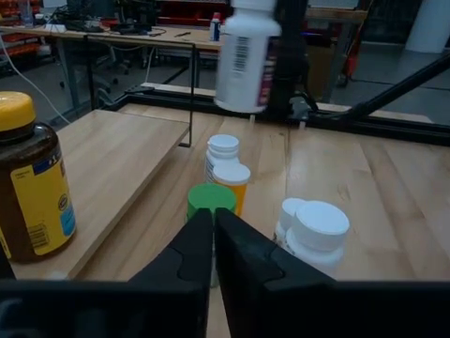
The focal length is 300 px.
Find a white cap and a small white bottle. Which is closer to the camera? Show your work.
White cap: pixel (322, 224), depth ≈ 24.8 cm
Small white bottle: pixel (223, 144), depth ≈ 39.3 cm
Depths: 24.8 < 39.3
Closer: white cap
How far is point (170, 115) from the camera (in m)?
0.704
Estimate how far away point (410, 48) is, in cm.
440.9
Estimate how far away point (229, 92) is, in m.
0.362
